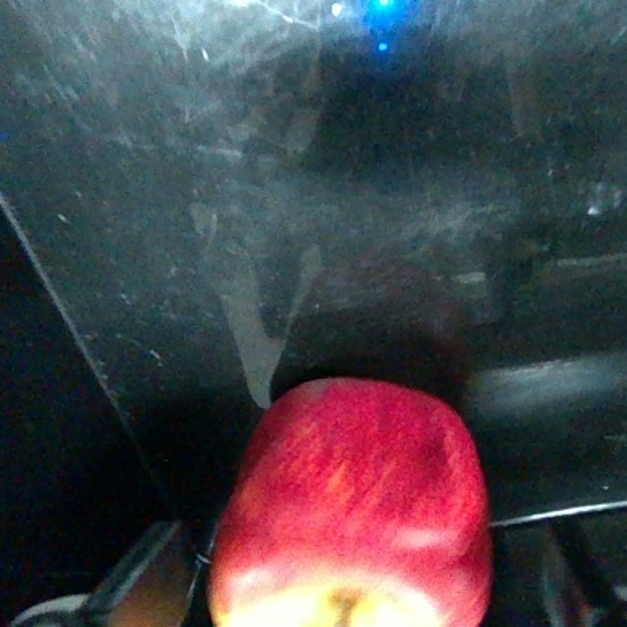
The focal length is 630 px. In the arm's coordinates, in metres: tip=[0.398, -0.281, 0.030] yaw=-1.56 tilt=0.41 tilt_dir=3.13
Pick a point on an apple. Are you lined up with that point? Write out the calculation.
Apple: pixel (350, 566)
Going straight down, the gripper lands at: (368, 534)
Offset right in the image ≈ -0.002 m
Offset up in the image ≈ 0.018 m, after correcting for the viewing angle (in raw pixels, the point is below the landing spot)
Image right, in the arm's axes = (cos(yaw), sin(yaw)) = (cos(-1.56), sin(-1.56)) = (0.011, -1.000)
Image up, in the arm's axes = (-sin(yaw), cos(yaw)) = (1.000, 0.011)
Move = offset right × image right + offset up × image up = -0.002 × (0.011, -1.000) + 0.018 × (1.000, 0.011) = (0.018, 0.002) m
Goal = tip + move = (0.398, -0.281) + (0.018, 0.002) = (0.416, -0.279) m
Length of the move = √(0.018² + 0.002²) = 0.018 m
Lined up (within 0.02 m)? 0.018 < 0.02, so yes
